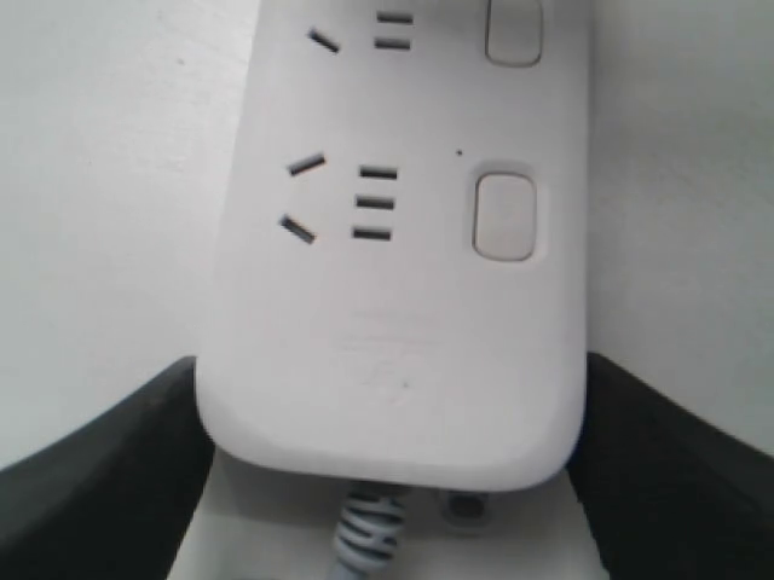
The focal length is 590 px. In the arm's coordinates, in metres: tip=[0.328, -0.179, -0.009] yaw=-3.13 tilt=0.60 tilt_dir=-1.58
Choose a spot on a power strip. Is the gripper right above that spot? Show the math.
Power strip: at (387, 279)
Going straight down, the gripper lands at: (393, 421)
Gap right in the picture ≈ -0.002 m
Gap up in the picture ≈ 0.026 m
Picture right, in the arm's axes = (cos(yaw), sin(yaw)) = (cos(-3.13), sin(-3.13)) = (-1.000, -0.012)
Picture up, in the arm's axes = (-sin(yaw), cos(yaw)) = (0.012, -1.000)
Move = gap right × picture right + gap up × picture up = -0.002 × (-1.000, -0.012) + 0.026 × (0.012, -1.000) = (0.002, -0.026) m
Goal = tip + move = (0.328, -0.179) + (0.002, -0.026) = (0.330, -0.205) m
Length of the move = √(0.002² + (-0.026)²) = 0.026 m
Lined up (within 0.02 m)? 0.026 ≥ 0.02, so no
